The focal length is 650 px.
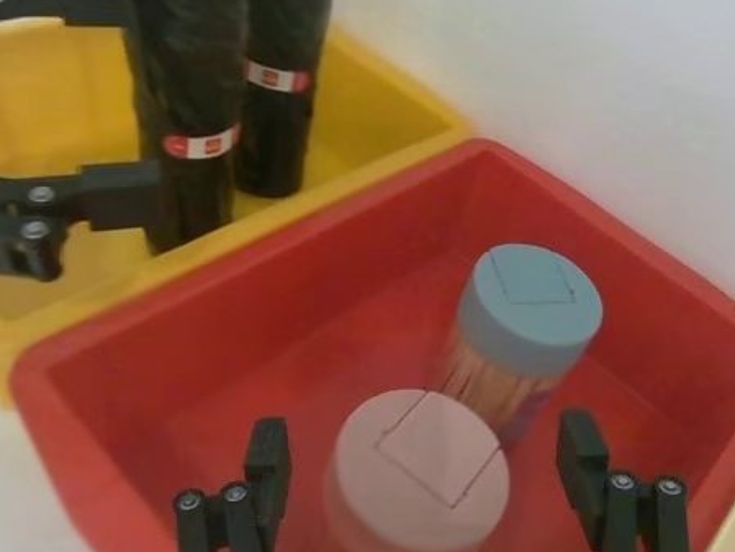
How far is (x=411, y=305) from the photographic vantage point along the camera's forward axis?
0.318 m

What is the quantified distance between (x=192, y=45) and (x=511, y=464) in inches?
8.02

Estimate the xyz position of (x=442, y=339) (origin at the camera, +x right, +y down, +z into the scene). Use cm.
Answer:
(3.6, 3.1, 30.7)

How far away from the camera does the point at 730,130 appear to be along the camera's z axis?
26.1 cm

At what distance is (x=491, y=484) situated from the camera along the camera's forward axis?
17.2cm

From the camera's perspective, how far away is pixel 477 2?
0.318 metres

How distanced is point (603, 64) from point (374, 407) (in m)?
0.201

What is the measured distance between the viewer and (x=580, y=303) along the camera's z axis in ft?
0.746

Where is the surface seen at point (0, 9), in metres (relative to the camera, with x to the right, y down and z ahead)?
(-0.107, -0.078, 0.193)

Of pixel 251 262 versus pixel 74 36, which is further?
pixel 74 36

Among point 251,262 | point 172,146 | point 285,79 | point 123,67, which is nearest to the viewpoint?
point 251,262

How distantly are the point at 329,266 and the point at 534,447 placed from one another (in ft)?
0.382

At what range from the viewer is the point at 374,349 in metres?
0.297

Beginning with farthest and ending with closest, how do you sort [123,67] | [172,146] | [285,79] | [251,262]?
[123,67], [285,79], [172,146], [251,262]

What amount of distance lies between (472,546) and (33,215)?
5.27 inches

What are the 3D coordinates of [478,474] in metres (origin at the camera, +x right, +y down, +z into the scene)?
(0.031, 0.054, 0.173)

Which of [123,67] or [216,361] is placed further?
[123,67]

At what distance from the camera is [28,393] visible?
0.601 feet

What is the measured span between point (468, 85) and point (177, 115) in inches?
6.26

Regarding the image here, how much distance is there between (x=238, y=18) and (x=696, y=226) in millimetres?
213

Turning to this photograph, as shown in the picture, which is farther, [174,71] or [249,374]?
[249,374]

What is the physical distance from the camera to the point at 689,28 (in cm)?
25.8

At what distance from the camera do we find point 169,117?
0.251m
